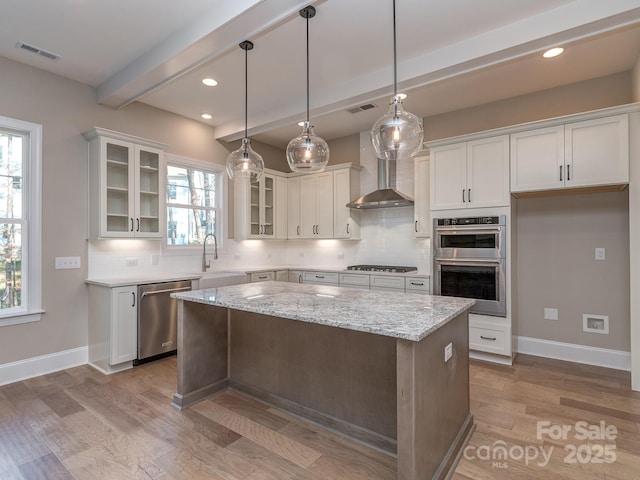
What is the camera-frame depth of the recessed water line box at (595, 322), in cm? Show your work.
Edge pixels: (582, 324), (608, 324)
Physical size across the line of sight ≈ 27.4 cm
Size in the image = 608 - 582 = 26 px
Focal length ≈ 350 px
Distance = focal length * physical size / size in the image = 350 * 27.4 / 26 = 368.8 cm
